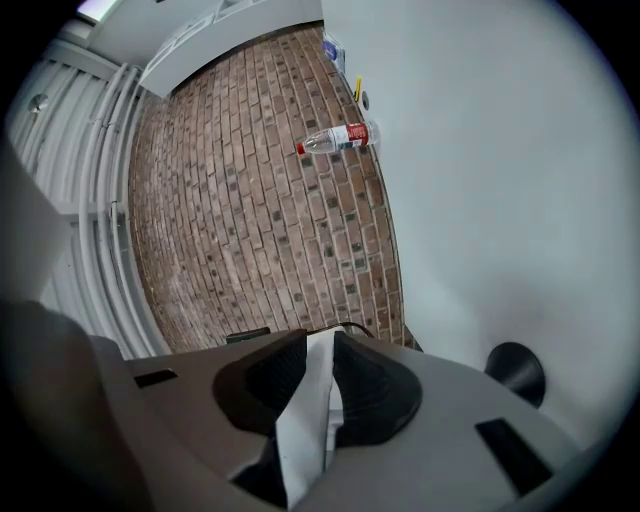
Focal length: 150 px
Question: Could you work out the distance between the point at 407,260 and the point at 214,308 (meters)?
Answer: 0.92 meters

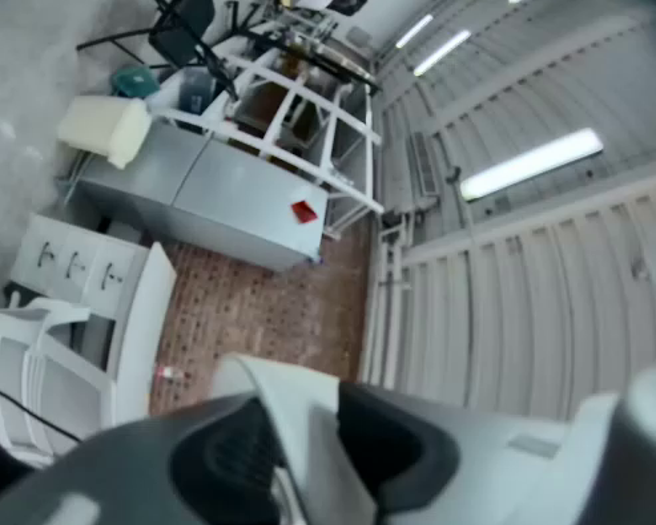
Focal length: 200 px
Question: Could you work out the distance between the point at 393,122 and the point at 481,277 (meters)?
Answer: 2.82 meters

